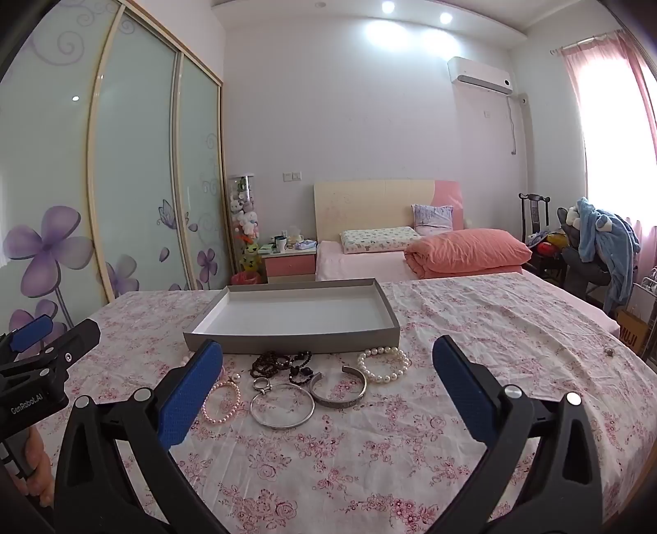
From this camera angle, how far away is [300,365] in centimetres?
30.9

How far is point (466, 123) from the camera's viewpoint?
6.930 ft

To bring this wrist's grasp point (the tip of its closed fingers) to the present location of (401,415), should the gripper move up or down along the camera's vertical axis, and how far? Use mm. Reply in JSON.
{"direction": "down", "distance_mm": 117}

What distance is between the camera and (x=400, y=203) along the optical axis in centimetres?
228.9

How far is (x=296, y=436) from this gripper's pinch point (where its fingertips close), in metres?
0.154

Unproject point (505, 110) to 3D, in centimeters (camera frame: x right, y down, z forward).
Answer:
(212.7, -186.6, 203.3)

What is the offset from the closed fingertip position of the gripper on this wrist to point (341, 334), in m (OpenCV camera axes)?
(0.017, 0.053, 0.198)

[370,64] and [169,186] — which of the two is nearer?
[169,186]

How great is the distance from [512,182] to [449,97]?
4.036 ft

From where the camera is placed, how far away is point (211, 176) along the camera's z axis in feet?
6.551

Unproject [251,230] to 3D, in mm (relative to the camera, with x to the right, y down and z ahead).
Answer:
(-694, -330, 2217)

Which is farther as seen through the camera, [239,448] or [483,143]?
[483,143]

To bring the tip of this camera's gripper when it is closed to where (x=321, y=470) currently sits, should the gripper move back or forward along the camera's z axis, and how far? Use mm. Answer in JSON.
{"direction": "forward", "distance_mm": 36}

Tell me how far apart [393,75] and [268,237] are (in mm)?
2134

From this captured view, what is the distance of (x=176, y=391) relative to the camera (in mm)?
65

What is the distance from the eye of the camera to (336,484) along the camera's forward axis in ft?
0.497

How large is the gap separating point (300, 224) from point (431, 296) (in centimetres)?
202.9

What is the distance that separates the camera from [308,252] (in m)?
2.108

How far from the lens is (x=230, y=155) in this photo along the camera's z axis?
2203mm

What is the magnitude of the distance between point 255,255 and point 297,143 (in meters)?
1.130

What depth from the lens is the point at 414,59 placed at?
1.912m

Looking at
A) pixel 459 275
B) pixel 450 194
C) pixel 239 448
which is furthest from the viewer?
pixel 450 194

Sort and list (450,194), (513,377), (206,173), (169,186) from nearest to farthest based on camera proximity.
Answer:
(513,377), (169,186), (206,173), (450,194)

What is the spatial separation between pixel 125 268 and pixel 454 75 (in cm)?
327.9

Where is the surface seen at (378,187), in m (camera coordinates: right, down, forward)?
(0.474, -0.735, 2.262)

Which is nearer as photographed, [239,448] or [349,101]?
[239,448]

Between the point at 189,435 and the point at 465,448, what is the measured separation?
27.5cm
